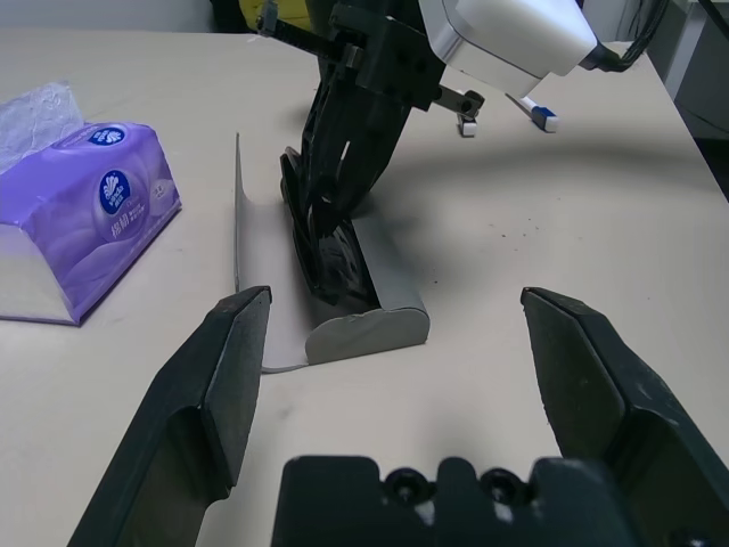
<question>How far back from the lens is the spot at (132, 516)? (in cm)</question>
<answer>6.2 cm</answer>
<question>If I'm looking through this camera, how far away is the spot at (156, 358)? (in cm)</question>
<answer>21.6 cm</answer>
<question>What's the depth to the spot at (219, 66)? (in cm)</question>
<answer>62.4 cm</answer>
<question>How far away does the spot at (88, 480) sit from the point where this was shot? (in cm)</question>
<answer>17.0 cm</answer>
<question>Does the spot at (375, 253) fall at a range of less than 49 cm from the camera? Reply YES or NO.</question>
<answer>YES</answer>
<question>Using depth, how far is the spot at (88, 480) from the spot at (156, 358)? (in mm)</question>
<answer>60 mm</answer>
